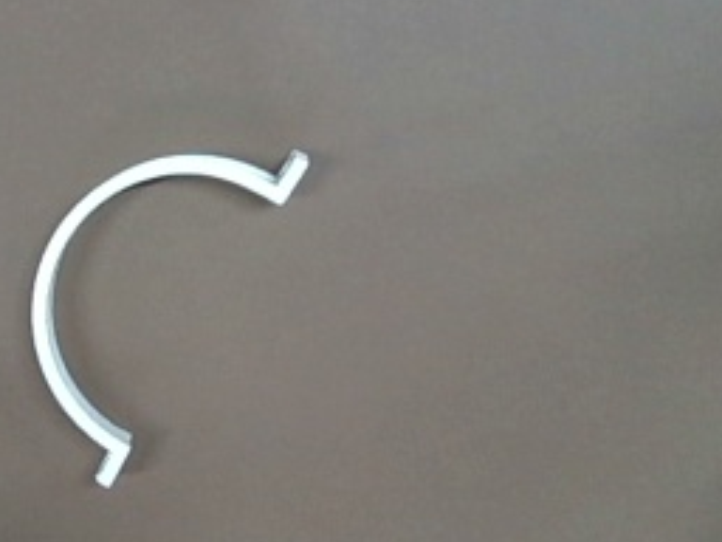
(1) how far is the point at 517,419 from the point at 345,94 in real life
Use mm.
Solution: 194
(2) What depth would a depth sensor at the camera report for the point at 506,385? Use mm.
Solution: 599
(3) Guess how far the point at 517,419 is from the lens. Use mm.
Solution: 603
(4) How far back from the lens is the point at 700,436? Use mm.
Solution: 620
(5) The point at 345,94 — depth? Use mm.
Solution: 561
